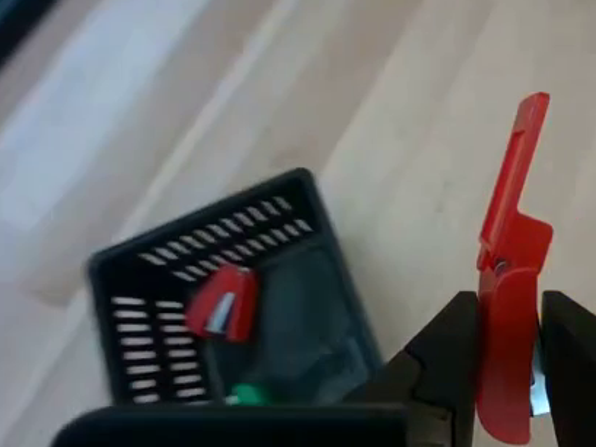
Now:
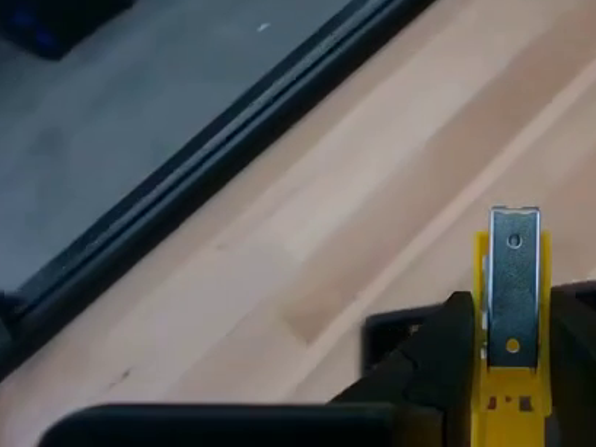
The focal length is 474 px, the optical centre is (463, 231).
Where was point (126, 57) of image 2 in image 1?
out of view
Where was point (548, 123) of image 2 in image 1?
[268, 34]
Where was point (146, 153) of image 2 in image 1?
out of view
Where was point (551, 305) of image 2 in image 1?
on the gripper
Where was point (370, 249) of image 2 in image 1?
[111, 197]
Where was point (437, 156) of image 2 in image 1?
[162, 88]
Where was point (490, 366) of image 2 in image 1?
moved
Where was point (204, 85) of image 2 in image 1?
out of view
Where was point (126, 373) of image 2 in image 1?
out of view
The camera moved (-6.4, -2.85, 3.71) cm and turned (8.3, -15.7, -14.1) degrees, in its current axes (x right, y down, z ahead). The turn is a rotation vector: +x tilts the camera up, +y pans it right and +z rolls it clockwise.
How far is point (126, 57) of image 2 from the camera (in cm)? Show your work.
Match in image 1: out of view, so can't triangulate
Depth ≈ 194.9 cm
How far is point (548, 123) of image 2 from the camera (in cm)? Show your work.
Match in image 1: (268, 34)
Lens distortion: small
Corrected for the turn = (268, 34) rotated by (-8.3, 15.7, 14.1) degrees = (452, 97)
Disparity in x = 452 - 548 = -96 px
Pixels from centre = 452 - 463 = -11 px
Depth = (focal length * move right - pixels from centre * move ahead) / disparity = (474 * (-6.4) - (-11) * 3.71) / (-96) = (-3033.6 - (-40.81)) / (-96) = -2992.79 / (-96) = 31.2 cm
